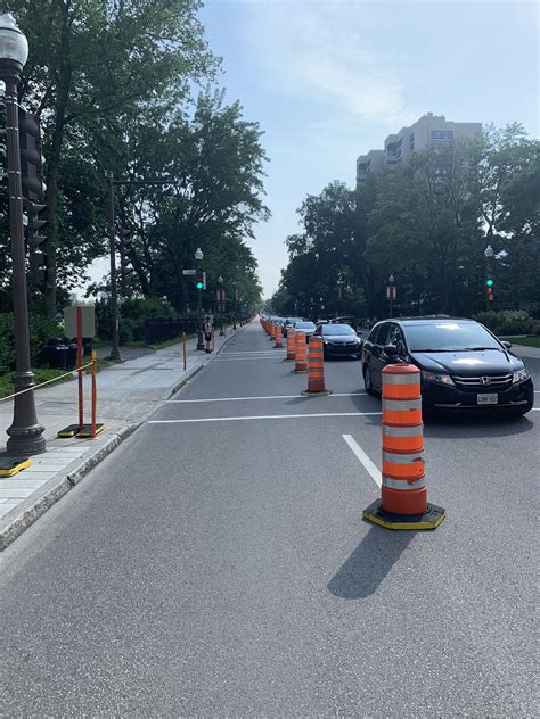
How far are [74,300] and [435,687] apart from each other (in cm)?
3278

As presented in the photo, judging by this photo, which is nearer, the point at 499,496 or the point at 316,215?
the point at 499,496

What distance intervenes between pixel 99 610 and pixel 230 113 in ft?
152

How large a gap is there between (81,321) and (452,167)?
50050 mm

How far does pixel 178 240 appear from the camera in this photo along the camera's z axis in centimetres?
4766

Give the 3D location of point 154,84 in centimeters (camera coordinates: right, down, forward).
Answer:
(-508, -1209, 2544)

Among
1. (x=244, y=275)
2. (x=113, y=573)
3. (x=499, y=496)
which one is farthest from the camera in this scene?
(x=244, y=275)

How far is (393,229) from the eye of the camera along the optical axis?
52625 millimetres

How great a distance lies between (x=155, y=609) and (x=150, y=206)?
4920 centimetres

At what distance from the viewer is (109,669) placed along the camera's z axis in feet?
9.29

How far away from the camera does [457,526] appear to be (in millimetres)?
4590

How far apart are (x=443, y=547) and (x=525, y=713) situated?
1.76 meters

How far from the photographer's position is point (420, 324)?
10.7 meters

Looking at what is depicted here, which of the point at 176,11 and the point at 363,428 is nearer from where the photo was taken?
the point at 363,428

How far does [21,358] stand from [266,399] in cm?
588

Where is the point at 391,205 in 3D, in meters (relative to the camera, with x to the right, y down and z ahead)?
(11.36, -14.45, 54.19)

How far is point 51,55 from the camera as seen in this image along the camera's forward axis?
74.7ft

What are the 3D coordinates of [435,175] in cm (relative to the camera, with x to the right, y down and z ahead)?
(1509, -1675, 5269)

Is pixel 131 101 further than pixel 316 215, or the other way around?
pixel 316 215

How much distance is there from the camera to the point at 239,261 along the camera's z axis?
54438 millimetres

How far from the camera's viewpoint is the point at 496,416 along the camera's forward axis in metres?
9.22

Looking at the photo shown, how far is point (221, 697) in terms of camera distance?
2.59 metres

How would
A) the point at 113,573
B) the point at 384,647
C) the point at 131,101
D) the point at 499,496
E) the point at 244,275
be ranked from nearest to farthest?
the point at 384,647, the point at 113,573, the point at 499,496, the point at 131,101, the point at 244,275
